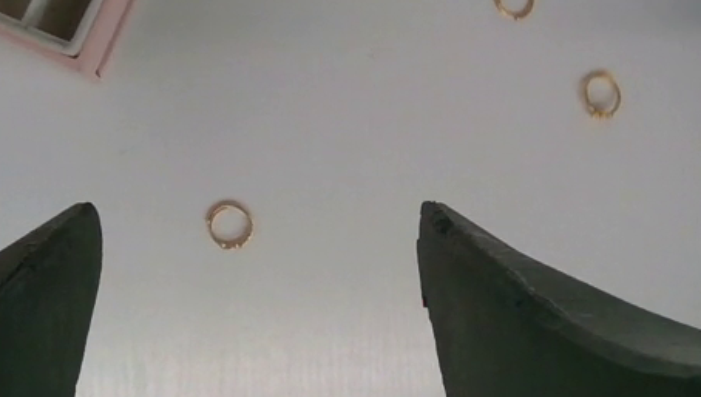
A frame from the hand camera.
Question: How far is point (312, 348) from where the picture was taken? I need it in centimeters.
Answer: Looks like 32.0 centimeters.

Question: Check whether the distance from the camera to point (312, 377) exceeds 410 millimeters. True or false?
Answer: false

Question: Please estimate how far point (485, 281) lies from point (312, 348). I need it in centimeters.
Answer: Just about 22.2 centimeters.

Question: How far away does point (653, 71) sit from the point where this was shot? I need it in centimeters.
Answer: Roughly 36.1 centimeters.

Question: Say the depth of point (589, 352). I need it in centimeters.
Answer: It's 7.7 centimeters away.

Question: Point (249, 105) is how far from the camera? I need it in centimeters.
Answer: 29.9 centimeters, roughly.

